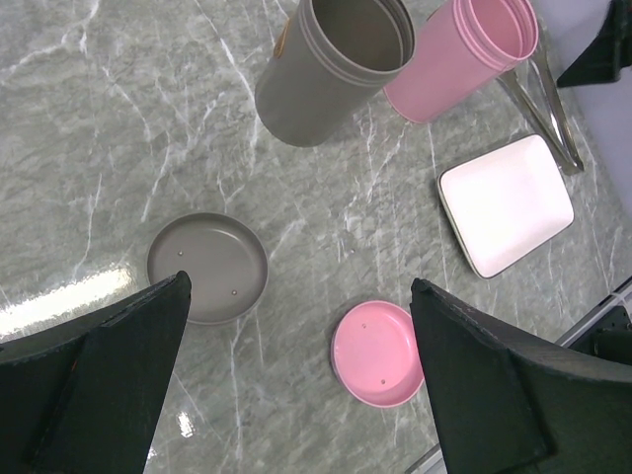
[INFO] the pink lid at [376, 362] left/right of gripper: Right
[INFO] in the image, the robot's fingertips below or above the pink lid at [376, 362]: Above
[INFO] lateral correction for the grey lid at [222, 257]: Left 9 centimeters
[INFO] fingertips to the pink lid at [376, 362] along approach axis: 9 centimeters
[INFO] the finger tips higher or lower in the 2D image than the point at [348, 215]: Lower
